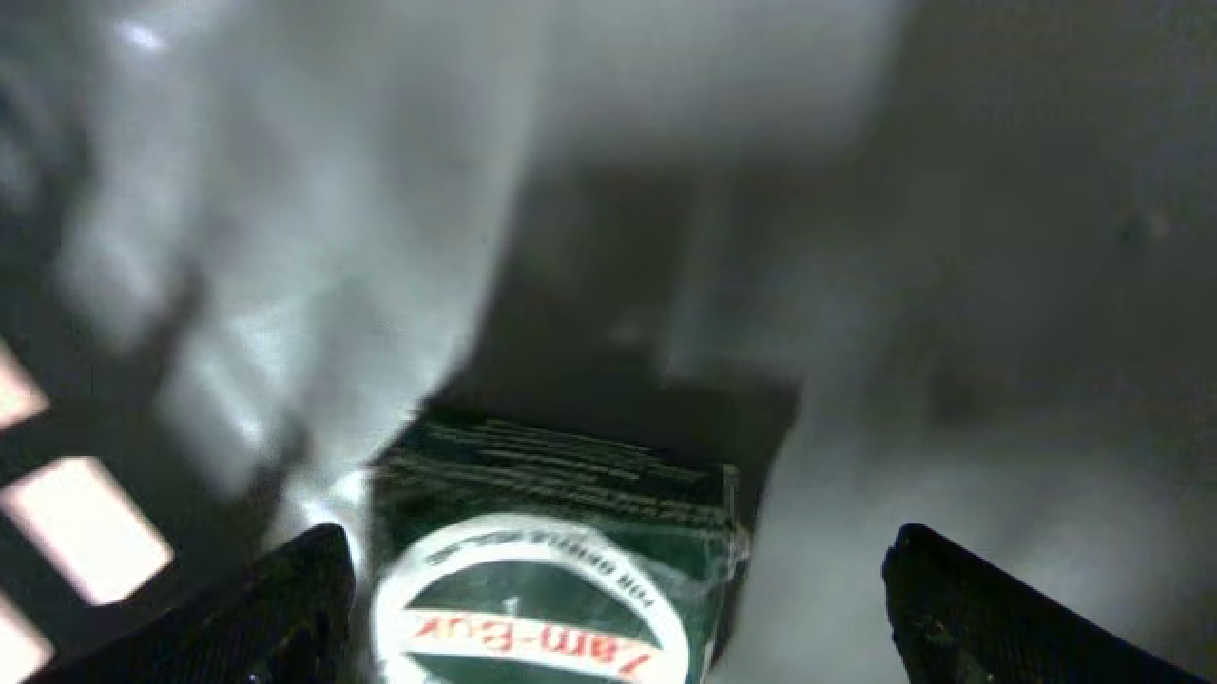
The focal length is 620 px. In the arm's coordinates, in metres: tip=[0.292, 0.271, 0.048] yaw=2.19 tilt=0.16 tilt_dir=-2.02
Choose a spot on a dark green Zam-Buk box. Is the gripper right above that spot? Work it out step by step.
Dark green Zam-Buk box: pixel (554, 553)
Where the gripper would land: (609, 542)
Error right in the image ≈ -0.009 m
Error up in the image ≈ -0.002 m
Image right, in the arm's axes = (cos(yaw), sin(yaw)) = (cos(2.19), sin(2.19)) = (-0.580, 0.814)
Image up, in the arm's axes = (-sin(yaw), cos(yaw)) = (-0.814, -0.580)
Move = error right × image right + error up × image up = -0.009 × (-0.580, 0.814) + (-0.002) × (-0.814, -0.580) = (0.007, -0.006) m
New position = tip + move = (0.292, 0.271) + (0.007, -0.006) = (0.299, 0.265) m
Distance to move = √(0.007² + (-0.006)²) = 0.009 m
Lined up (within 0.02 m)? 0.009 < 0.02, so yes
